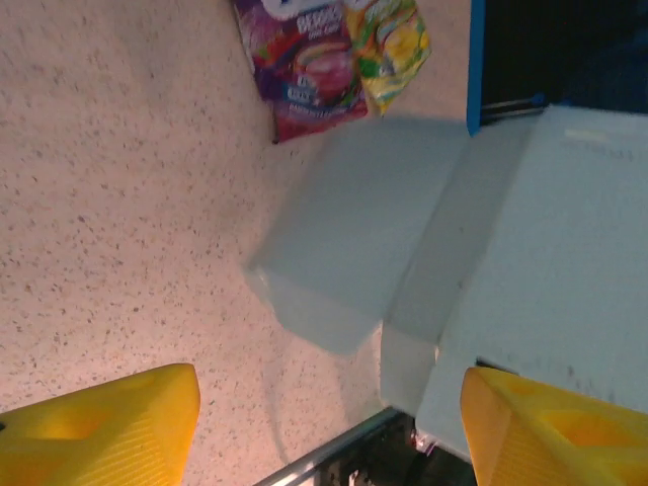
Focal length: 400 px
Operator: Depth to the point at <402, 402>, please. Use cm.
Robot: 23.4 centimeters
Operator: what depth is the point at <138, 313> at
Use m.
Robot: 0.288 meters
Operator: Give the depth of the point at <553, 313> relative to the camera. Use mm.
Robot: 193 millimeters
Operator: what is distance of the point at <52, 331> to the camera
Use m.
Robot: 0.249 meters
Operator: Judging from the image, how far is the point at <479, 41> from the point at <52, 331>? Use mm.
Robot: 775 millimeters
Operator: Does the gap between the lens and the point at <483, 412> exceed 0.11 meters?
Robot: no
